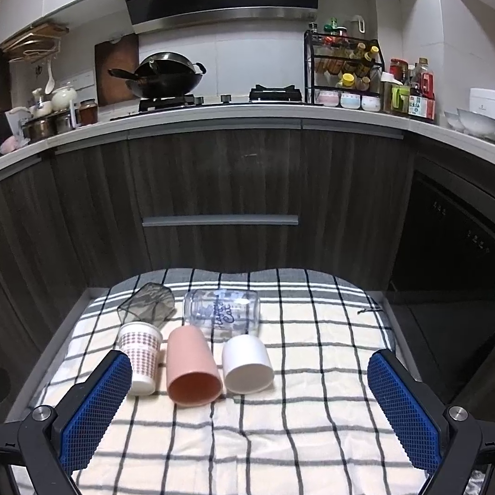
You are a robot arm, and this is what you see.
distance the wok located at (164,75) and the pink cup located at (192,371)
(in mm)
About 1041 mm
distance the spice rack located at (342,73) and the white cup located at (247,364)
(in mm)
About 1308 mm
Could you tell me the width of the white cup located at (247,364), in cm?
About 6.3 cm
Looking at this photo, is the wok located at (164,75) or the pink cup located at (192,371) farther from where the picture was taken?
The wok
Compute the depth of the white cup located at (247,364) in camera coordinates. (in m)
About 0.345 m
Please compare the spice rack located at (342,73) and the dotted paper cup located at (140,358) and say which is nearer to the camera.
The dotted paper cup
